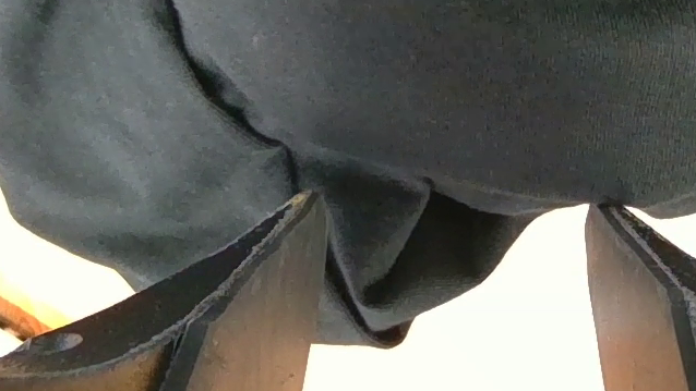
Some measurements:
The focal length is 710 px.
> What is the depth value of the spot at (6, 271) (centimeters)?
46.7
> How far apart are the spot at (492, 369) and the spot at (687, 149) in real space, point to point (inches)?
8.5
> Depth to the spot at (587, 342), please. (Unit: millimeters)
288
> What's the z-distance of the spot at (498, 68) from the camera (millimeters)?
120
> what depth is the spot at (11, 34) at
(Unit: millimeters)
161
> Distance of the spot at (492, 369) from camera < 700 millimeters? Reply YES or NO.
YES.
